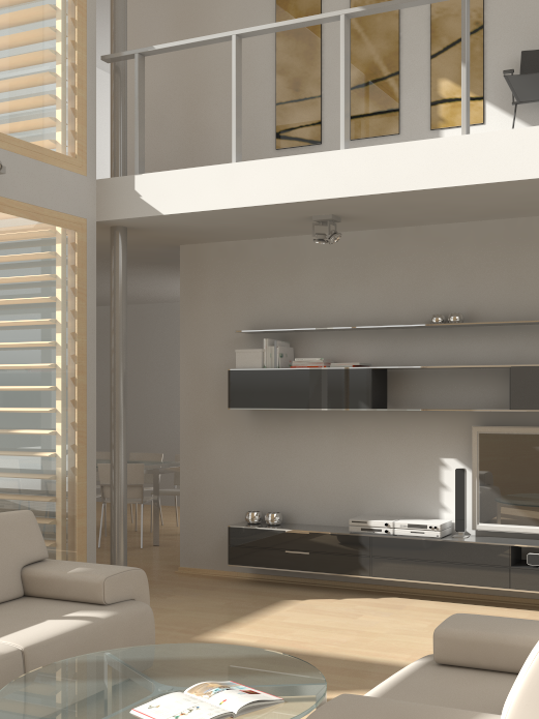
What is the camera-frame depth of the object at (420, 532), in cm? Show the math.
Opposite edges: (393, 532), (453, 532)
True span parallel to the image plane ≈ 43.0 cm
Span in the image = 453 − 393 = 60 px
Focal length ≈ 920 px
Distance from the camera = focal length × true span ÷ span in the image = 920 × 43.0 ÷ 60 = 659.3 cm
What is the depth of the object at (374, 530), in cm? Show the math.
Opposite edges: (348, 528), (394, 531)
True span parallel to the image plane ≈ 33.3 cm
Span in the image = √((394 − 348)² + (531 − 528)²) = 46 px
Distance from the camera = focal length × true span ÷ span in the image = 920 × 33.3 ÷ 46 = 666.0 cm
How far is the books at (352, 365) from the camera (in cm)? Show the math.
Opposite edges: (330, 365), (369, 365)
True span parallel to the image plane ≈ 29.0 cm
Span in the image = 369 − 330 = 39 px
Distance from the camera = focal length × true span ÷ span in the image = 920 × 29.0 ÷ 39 = 684.1 cm
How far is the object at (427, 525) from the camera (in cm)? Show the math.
Opposite edges: (394, 525), (453, 525)
True span parallel to the image plane ≈ 42.4 cm
Span in the image = 453 − 394 = 59 px
Distance from the camera = focal length × true span ÷ span in the image = 920 × 42.4 ÷ 59 = 661.2 cm
